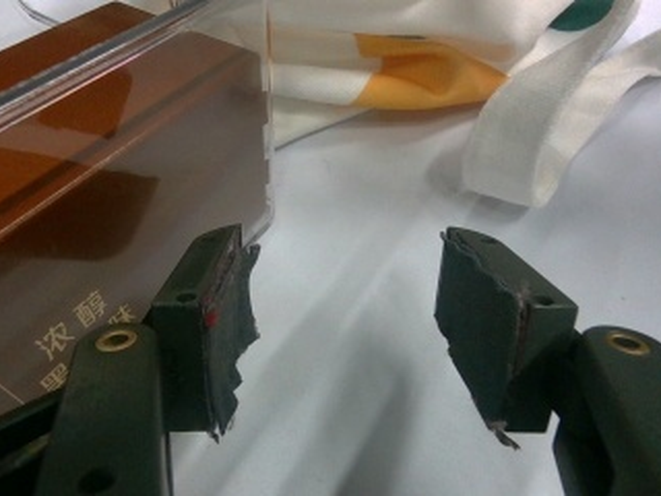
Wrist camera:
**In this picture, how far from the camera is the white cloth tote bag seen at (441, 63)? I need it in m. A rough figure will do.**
Its depth is about 0.17 meters.

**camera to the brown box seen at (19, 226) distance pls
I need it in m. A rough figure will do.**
The brown box seen at (19, 226) sits about 0.07 meters away.

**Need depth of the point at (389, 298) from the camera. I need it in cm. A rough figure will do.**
Somewhere near 14 centimeters.

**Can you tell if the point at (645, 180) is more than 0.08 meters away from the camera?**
Yes.

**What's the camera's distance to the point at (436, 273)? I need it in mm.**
145 millimeters from the camera.

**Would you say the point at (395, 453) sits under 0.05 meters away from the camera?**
No.

